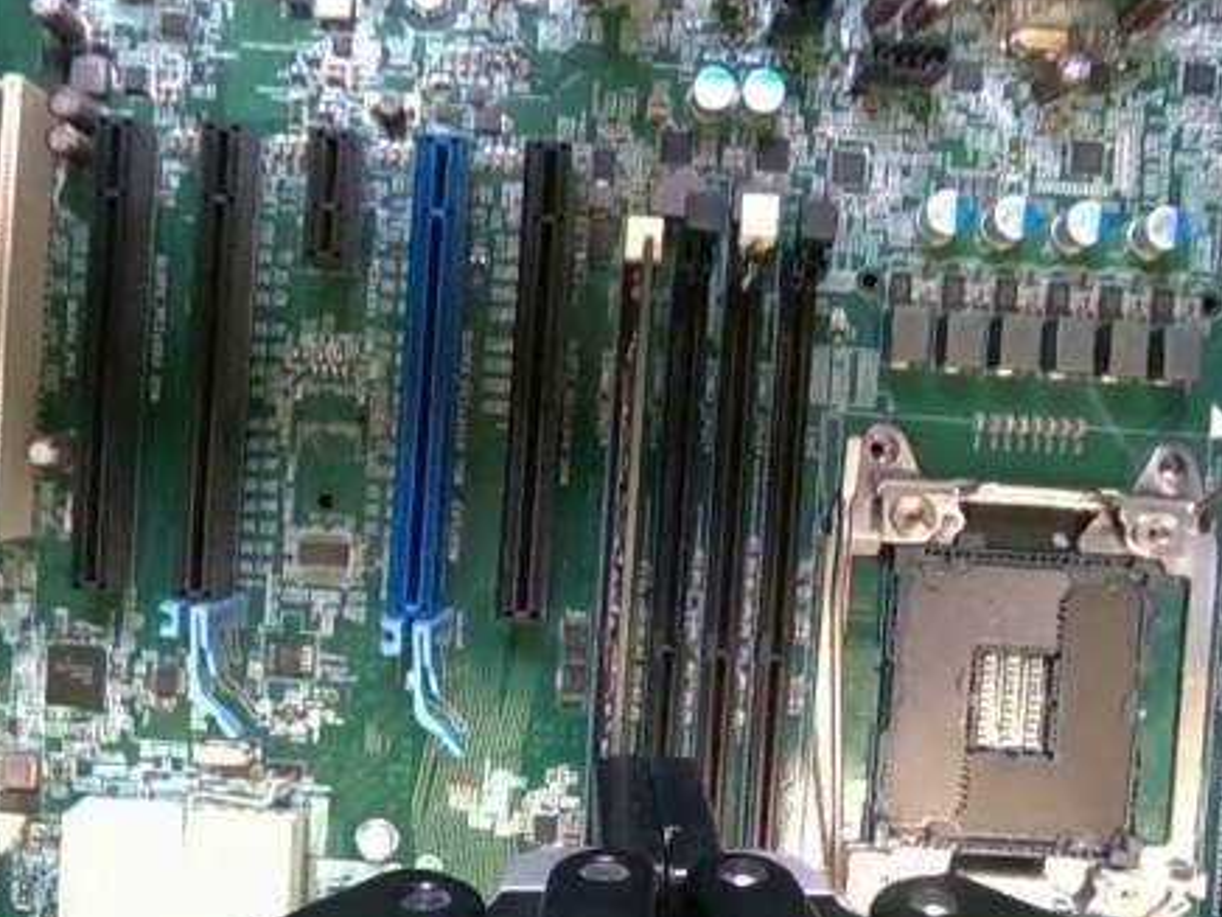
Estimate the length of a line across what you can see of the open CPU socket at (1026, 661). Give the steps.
Actual size ≈ 7.4 cm
Edges: (1012, 872), (1039, 488)
Apparent size = √((1039 − 1012)² + (872 − 488)²) = 385 px
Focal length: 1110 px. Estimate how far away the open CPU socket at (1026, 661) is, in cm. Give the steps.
Depth = focal length × actual size / apparent size = 1110 × 7.4 / 385 = 21.3 cm
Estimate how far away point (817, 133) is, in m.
0.213
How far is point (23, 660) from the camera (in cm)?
21.7
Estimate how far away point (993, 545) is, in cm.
21.2
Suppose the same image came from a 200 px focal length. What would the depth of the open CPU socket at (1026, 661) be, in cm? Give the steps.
Depth = focal length × actual size / apparent size = 200 × 7.4 / 385 = 3.8 cm
